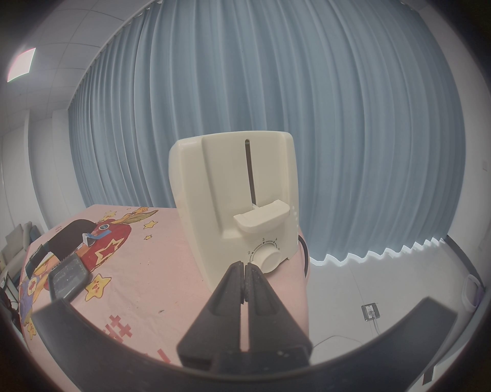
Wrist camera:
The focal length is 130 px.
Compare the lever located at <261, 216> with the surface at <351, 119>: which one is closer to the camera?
the lever located at <261, 216>
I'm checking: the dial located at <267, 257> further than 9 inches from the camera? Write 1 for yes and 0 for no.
0
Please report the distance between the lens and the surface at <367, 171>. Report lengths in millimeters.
621 millimeters
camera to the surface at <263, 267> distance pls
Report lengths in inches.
4.7 inches
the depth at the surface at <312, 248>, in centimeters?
94.0 centimeters
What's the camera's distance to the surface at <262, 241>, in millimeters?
124 millimeters
